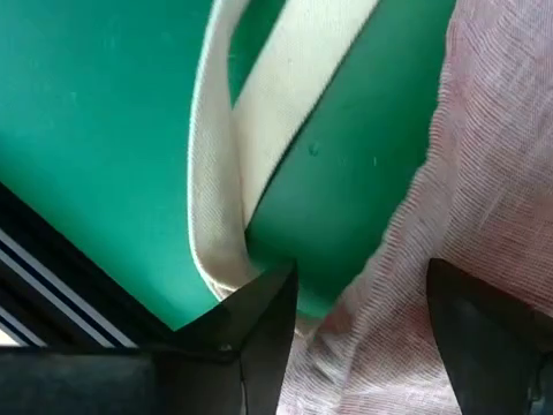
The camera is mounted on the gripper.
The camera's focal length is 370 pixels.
The estimated depth of the point at 483,266 from the camera is 4.2 inches.
The point at 150,60 sits 5.6 inches from the camera.
Along the camera's viewing axis, the point at 159,59 is 5.5 inches out.
Measured in 3D, the distance from the point at 159,59 to the point at 483,266 is 5.2 inches.
Of the point at 404,372 and the point at 222,349, the more distant from the viewpoint is the point at 404,372.
